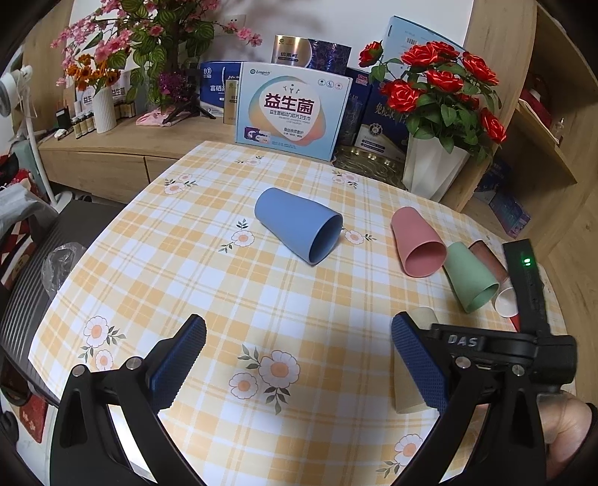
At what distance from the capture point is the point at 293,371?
7.94 inches

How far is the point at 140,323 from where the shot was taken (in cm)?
19.7

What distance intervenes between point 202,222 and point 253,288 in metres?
0.132

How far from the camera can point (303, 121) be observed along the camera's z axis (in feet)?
1.680

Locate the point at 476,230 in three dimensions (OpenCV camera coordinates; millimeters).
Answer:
(476, -49, 475)

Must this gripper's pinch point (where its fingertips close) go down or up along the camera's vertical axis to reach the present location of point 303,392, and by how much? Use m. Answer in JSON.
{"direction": "down", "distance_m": 0.102}

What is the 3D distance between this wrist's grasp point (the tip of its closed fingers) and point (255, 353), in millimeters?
111

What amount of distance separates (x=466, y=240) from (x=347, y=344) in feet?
1.329

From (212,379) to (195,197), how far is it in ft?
0.917

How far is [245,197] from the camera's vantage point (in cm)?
37.0

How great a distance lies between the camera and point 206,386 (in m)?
0.174

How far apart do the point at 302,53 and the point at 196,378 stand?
2.368 ft

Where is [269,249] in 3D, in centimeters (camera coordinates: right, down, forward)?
(-3.7, 0.1, 30.3)

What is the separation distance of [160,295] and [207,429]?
0.504 ft

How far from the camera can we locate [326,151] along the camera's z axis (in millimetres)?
564

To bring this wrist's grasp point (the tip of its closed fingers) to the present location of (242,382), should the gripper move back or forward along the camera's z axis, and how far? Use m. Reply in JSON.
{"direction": "forward", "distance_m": 0.054}

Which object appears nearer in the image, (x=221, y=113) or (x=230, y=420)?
(x=230, y=420)

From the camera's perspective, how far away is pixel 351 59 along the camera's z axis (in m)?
0.516

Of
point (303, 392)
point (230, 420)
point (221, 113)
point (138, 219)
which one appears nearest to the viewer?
point (230, 420)

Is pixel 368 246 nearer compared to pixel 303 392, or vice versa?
pixel 303 392

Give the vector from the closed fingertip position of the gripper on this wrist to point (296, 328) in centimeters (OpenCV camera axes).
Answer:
(-0.1, 4.9, 10.4)

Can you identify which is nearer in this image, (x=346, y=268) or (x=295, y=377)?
(x=295, y=377)

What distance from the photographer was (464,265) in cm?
28.6

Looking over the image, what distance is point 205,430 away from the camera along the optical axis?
0.145 metres

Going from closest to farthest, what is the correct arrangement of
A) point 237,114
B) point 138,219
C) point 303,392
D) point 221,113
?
point 303,392, point 138,219, point 237,114, point 221,113

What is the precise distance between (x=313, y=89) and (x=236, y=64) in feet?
1.179

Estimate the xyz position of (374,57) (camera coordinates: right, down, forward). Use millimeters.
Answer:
(171, -423, 357)
